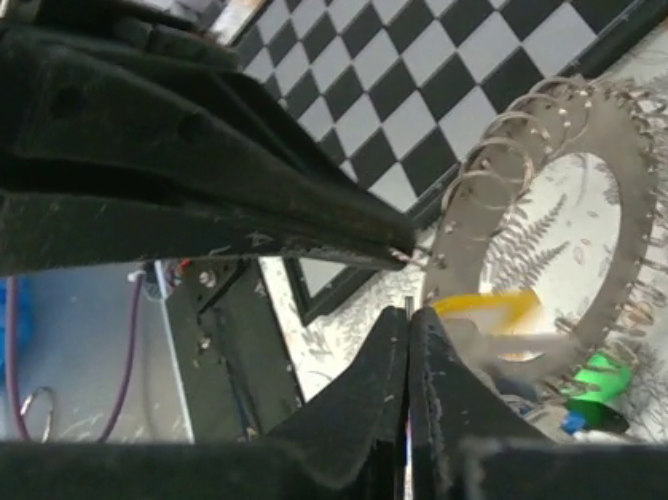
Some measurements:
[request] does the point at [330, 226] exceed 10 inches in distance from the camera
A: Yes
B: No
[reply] B
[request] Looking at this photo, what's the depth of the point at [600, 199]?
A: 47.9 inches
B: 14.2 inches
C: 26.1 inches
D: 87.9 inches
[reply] B
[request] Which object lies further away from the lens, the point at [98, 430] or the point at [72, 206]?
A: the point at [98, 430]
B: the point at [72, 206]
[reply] A
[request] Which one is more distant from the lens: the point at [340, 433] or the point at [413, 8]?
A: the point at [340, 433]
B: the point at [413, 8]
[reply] B
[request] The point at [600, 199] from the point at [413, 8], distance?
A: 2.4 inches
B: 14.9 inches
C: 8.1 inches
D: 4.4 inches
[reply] C
